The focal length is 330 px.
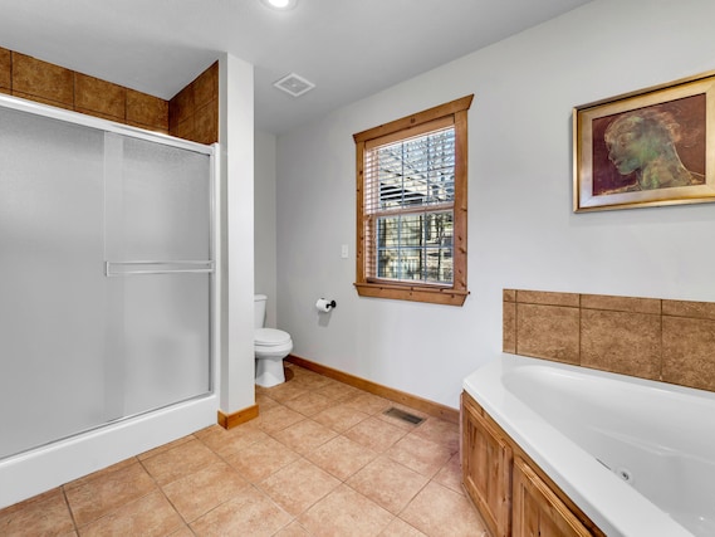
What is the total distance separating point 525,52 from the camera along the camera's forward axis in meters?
1.96

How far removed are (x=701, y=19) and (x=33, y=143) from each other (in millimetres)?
3122

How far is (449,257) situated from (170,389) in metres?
2.05

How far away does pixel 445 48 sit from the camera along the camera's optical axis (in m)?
2.12

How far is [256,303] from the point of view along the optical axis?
10.1ft

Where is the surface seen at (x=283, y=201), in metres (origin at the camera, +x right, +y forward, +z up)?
(-0.80, 3.52, 0.72)

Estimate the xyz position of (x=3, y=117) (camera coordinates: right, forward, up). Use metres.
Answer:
(-1.63, 1.47, 0.69)

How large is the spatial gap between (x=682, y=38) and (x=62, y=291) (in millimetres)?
3193

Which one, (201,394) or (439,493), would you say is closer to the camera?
(439,493)

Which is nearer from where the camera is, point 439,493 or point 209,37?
point 439,493

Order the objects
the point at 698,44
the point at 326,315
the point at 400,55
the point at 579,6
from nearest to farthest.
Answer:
the point at 698,44 → the point at 579,6 → the point at 400,55 → the point at 326,315

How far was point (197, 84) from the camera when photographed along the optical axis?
8.01 ft

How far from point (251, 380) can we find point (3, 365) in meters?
1.26

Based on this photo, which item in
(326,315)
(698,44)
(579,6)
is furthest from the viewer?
(326,315)

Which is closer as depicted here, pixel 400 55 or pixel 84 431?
pixel 84 431

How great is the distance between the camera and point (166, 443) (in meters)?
1.99

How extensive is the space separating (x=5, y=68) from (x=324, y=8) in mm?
2141

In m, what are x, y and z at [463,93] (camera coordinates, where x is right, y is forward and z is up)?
(0.70, 2.22, 1.17)

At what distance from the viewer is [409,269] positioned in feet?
8.52

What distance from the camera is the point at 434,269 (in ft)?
8.01

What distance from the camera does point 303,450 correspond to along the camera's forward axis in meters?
1.94

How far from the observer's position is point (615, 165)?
1683 millimetres

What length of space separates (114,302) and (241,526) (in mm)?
1333
